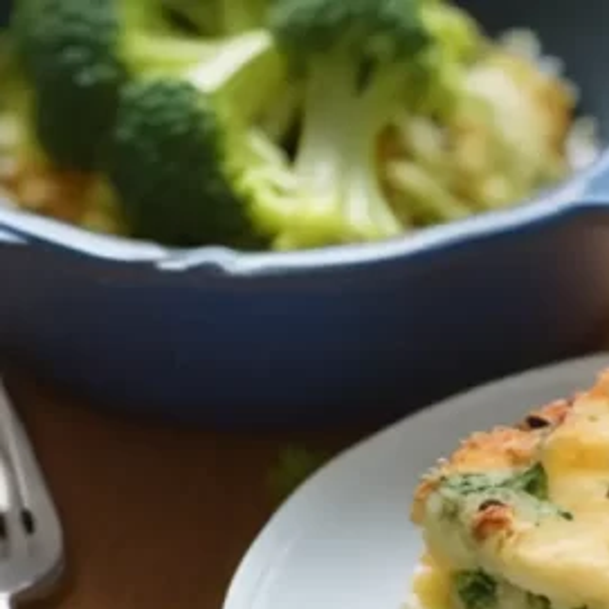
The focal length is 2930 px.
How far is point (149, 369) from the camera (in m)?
0.654
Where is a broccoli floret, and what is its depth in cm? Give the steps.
Pixel: (201, 149)
Opposite edges: (165, 241), (248, 32)
Size in the image = √((248 − 165)² + (241 − 32)²) = 225 px
True size ≈ 5.2 cm
Depth = focal length × true size ÷ size in the image = 2930 × 5.2 ÷ 225 = 67.7 cm
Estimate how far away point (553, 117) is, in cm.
73.3
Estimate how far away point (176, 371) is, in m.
0.653
